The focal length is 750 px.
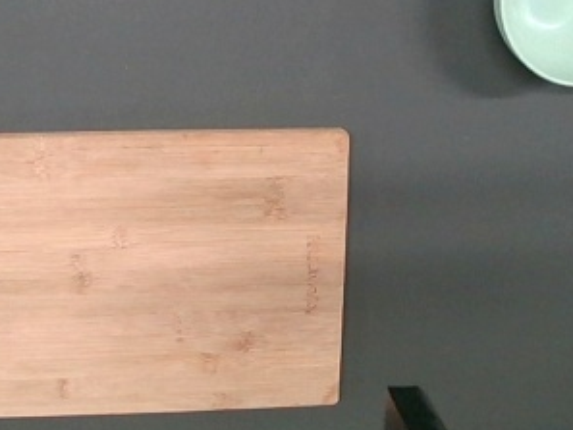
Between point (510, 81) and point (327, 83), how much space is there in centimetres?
15.0

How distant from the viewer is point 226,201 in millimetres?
593

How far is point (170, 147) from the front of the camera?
0.574 metres

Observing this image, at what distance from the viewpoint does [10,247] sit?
1.900 ft

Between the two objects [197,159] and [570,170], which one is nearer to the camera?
[197,159]

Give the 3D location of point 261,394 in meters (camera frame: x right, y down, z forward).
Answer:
(-0.023, 0.151, 0.650)

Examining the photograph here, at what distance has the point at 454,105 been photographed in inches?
24.05

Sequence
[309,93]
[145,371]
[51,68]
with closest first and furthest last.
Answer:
[51,68] → [309,93] → [145,371]

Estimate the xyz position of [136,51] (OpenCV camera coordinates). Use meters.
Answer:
(-0.115, -0.126, 0.558)

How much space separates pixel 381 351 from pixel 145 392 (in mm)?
204

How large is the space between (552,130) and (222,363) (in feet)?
1.095

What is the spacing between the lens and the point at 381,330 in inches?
26.02

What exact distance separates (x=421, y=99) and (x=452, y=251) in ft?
0.440

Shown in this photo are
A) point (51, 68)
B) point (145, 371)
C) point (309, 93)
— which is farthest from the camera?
point (145, 371)

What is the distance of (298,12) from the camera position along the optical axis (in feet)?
1.867

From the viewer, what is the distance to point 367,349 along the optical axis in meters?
0.665

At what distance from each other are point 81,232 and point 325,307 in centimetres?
20.8

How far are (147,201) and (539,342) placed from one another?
366 mm

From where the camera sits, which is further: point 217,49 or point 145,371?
point 145,371

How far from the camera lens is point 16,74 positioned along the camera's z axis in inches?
21.62

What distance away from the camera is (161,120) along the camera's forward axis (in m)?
0.577

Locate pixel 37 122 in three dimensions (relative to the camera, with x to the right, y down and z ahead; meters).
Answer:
(-0.193, -0.072, 0.562)

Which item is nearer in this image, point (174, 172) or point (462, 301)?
point (174, 172)
